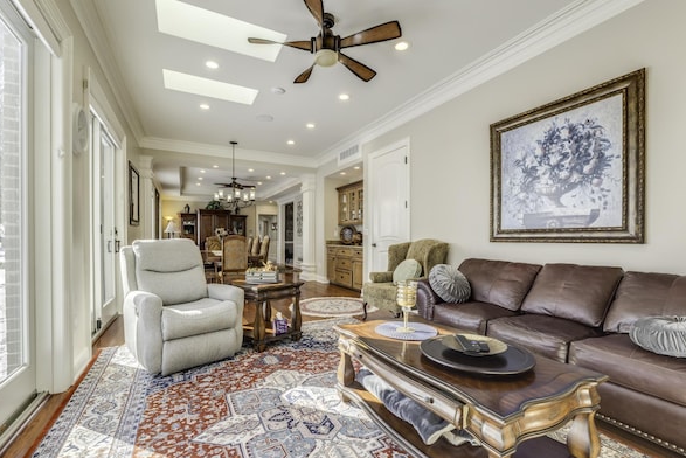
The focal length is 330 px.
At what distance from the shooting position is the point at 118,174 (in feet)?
13.6

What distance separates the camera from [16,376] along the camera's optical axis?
5.84ft

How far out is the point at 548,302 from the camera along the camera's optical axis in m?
2.43

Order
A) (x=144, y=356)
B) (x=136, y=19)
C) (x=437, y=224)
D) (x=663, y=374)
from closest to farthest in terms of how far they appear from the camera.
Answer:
(x=663, y=374)
(x=144, y=356)
(x=136, y=19)
(x=437, y=224)

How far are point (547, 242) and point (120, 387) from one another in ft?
11.4

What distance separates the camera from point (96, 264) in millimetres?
3423

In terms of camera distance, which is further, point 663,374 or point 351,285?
point 351,285

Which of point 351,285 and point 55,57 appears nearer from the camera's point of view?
point 55,57

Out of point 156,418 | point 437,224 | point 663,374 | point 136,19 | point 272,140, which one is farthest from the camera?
point 272,140

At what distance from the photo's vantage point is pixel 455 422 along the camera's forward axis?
43.6 inches

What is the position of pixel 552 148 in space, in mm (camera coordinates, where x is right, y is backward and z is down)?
(1785, -2804, -683)

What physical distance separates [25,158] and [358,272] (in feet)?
15.5

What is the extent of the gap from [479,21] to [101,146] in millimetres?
4051

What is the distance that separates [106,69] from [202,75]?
893mm

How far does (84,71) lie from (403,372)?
3.21 metres

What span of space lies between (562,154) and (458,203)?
1153 mm

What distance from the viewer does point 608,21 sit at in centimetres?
247

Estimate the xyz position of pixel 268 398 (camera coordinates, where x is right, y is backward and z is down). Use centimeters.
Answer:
(-46, -201, 105)

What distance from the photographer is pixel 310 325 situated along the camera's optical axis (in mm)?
3637

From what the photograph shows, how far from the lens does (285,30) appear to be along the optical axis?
2.85 meters

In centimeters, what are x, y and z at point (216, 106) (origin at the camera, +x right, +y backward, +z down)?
(-173, -445, -167)

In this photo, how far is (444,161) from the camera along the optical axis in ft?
12.8

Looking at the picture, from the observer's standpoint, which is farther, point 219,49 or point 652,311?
point 219,49
